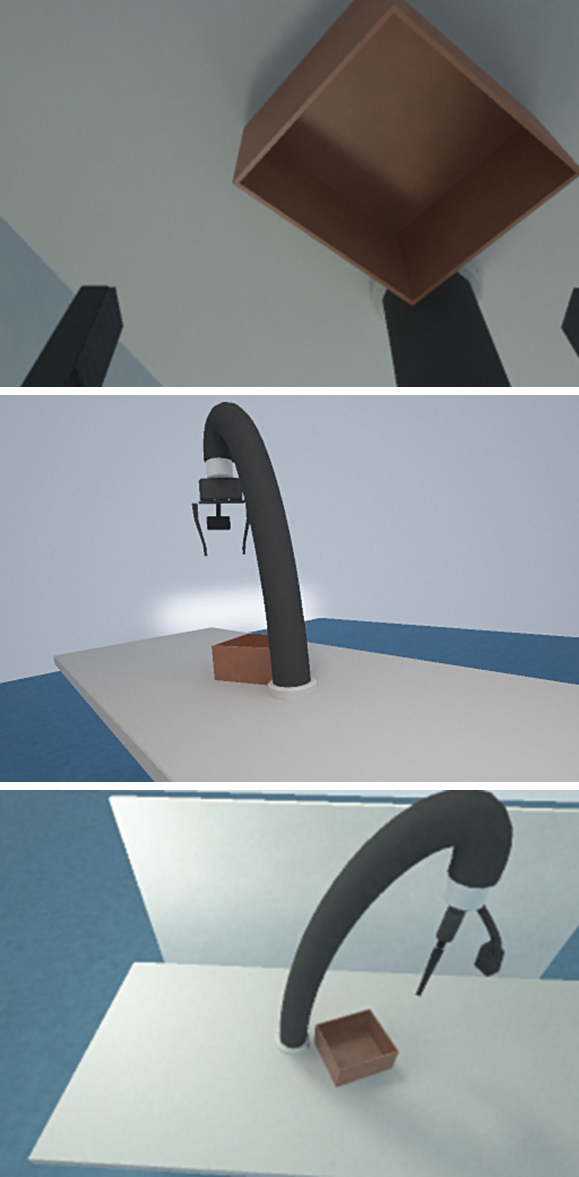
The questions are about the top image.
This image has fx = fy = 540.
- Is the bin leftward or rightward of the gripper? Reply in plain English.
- Looks like right.
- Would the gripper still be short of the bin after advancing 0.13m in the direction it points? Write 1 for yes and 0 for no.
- 1
